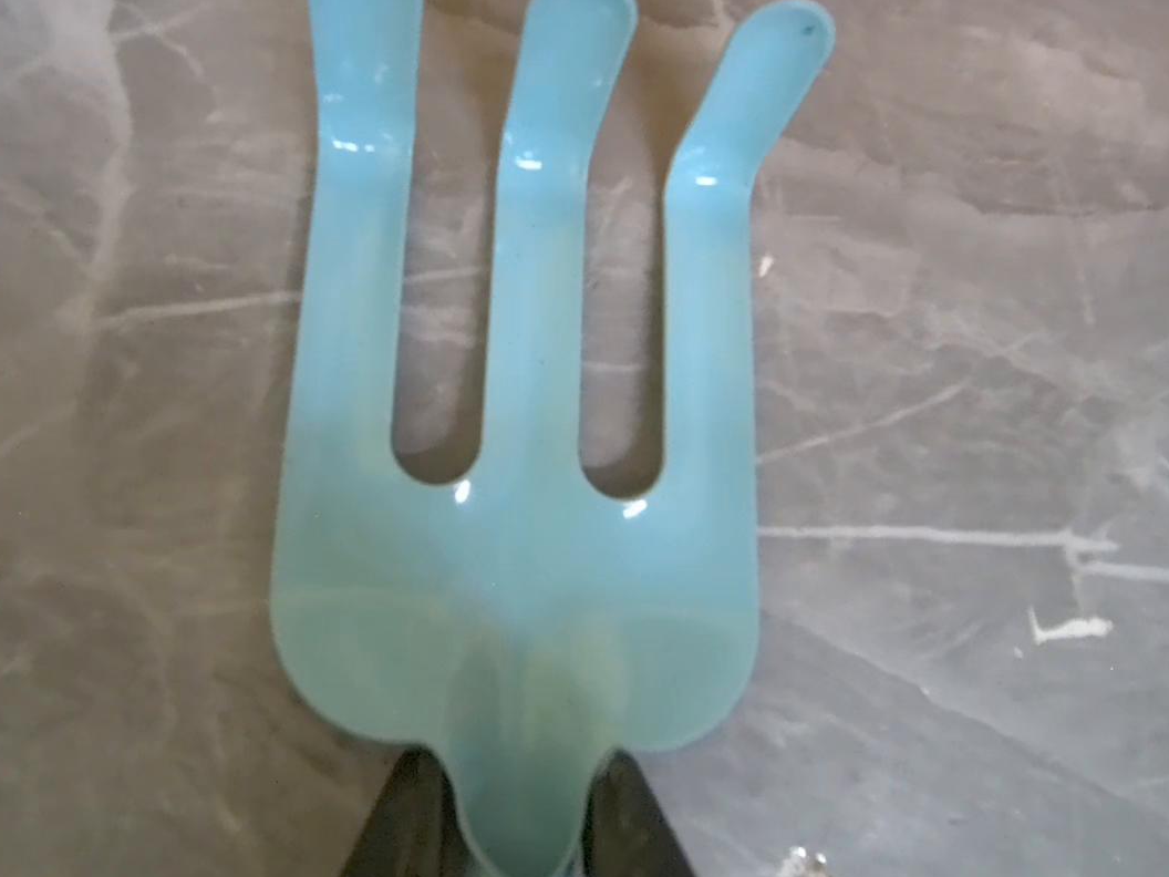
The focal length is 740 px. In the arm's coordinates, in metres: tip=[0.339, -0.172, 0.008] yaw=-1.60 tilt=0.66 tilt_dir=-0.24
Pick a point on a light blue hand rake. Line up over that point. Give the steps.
Light blue hand rake: at (518, 446)
Spot straight below the gripper: (505, 794)
Gap right in the image ≈ 0.002 m
Gap up in the image ≈ 0.042 m
Image right, in the arm's axes = (cos(yaw), sin(yaw)) = (cos(-1.60), sin(-1.60)) = (-0.029, -1.000)
Image up, in the arm's axes = (-sin(yaw), cos(yaw)) = (1.000, -0.029)
Move = gap right × image right + gap up × image up = 0.002 × (-0.029, -1.000) + 0.042 × (1.000, -0.029) = (0.042, -0.003) m
New position = tip + move = (0.339, -0.172) + (0.042, -0.003) = (0.381, -0.175) m
Distance to move = √(0.042² + (-0.003)²) = 0.042 m
Lined up already (within 0.02 m)? 0.042 ≥ 0.02, so no
